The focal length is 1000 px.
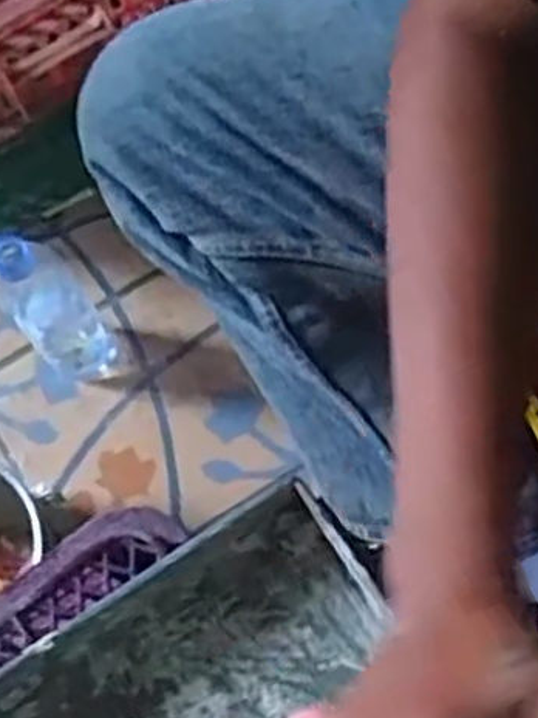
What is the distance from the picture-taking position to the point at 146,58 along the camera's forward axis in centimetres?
58.9

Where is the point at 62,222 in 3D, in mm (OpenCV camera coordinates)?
(-212, -139, 1069)

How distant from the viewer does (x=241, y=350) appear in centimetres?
75.3

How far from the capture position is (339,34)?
1.847 feet

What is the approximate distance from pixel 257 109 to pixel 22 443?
0.524 metres

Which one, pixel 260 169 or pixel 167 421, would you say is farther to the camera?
pixel 167 421

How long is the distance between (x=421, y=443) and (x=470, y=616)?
0.081 metres

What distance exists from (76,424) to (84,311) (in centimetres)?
13.0

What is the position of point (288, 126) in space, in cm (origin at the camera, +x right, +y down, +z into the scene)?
(1.1, -12.5, 56.0)

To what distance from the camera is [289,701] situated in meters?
0.622

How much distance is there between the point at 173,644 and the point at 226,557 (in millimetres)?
65

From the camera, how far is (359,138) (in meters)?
0.552

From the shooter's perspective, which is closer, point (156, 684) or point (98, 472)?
point (156, 684)

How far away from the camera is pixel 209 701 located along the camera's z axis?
2.060 ft

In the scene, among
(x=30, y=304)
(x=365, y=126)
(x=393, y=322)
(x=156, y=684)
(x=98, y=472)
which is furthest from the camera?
(x=98, y=472)

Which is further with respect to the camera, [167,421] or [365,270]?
[167,421]

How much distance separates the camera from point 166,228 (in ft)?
1.993

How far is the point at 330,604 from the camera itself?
634mm

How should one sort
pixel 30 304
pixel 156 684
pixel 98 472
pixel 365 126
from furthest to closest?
pixel 98 472 > pixel 30 304 > pixel 156 684 > pixel 365 126

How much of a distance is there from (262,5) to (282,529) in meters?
0.319

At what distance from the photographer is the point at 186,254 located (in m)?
0.616

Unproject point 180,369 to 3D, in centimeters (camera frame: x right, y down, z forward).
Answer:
(-8.7, 1.1, 99.5)

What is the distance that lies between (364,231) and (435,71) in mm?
142
